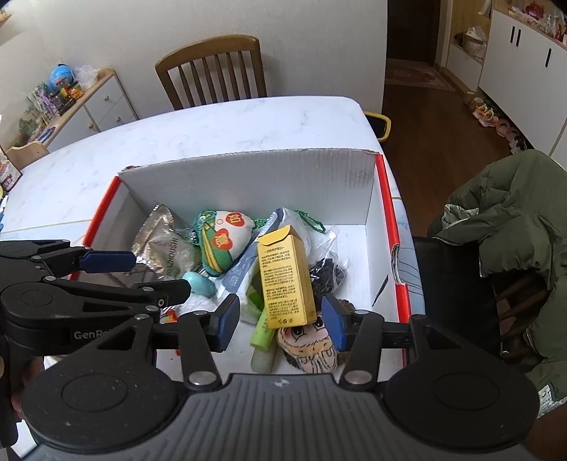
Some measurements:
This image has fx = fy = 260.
Tell me how much more distant the point at <434, 147> is than the point at <222, 126>. Report lengths in centimeters.
96
Is the point at <74, 290> in front of the point at <235, 33>, as seen from the camera?
yep
The point at <168, 189> and the point at <420, 410>: which one is nearer to the camera?
point at <420, 410>
Guess how far the point at <289, 217> is from the lens. Report lengths in centimeters.
24
